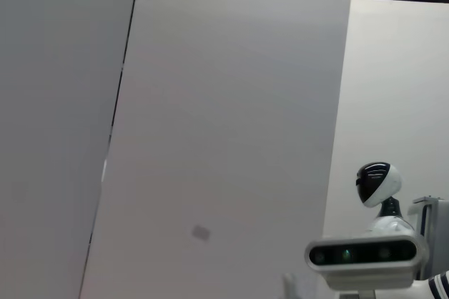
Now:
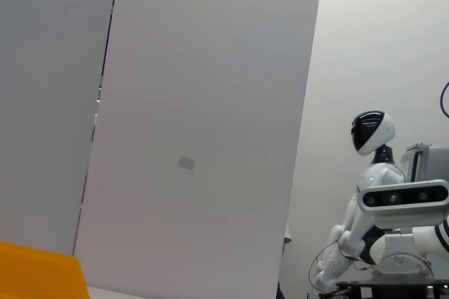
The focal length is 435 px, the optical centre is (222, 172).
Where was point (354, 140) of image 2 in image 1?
[360, 192]
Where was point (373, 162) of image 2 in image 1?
[380, 214]
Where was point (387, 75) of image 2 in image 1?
[387, 124]
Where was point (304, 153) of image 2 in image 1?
hidden
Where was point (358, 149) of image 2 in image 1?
[364, 201]
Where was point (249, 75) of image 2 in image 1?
[269, 138]
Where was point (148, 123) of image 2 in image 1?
[158, 188]
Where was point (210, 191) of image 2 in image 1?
[227, 265]
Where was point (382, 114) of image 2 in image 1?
[387, 165]
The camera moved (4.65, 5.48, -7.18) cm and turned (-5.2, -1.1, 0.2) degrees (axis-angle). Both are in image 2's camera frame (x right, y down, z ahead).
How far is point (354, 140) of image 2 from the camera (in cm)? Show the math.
In image 1: (360, 192)
Lens distortion: small
Without the rotation = (360, 192) rotated by (5.2, 1.1, -0.2) degrees = (369, 152)
Shift in x = 369 − 354 = 15 px
Pixels from centre = 369 − 222 = 147 px
Depth = (focal length × move right − pixels from centre × move ahead) / shift = (435 × 4.65 − 147 × (-7.18)) / 15 = (2022.75 − (-1055.46)) / 15 = 3078.21 / 15 = 205.2 cm
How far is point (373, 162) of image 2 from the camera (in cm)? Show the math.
In image 1: (380, 214)
Lens distortion: small
Without the rotation = (380, 214) rotated by (5.2, 1.1, -0.2) degrees = (389, 174)
Shift in x = 389 − 373 = 16 px
Pixels from centre = 389 − 222 = 167 px
Depth = (focal length × move right − pixels from centre × move ahead) / shift = (435 × 4.65 − 167 × (-7.18)) / 16 = (2022.75 − (-1199.06)) / 16 = 3221.81 / 16 = 201.4 cm
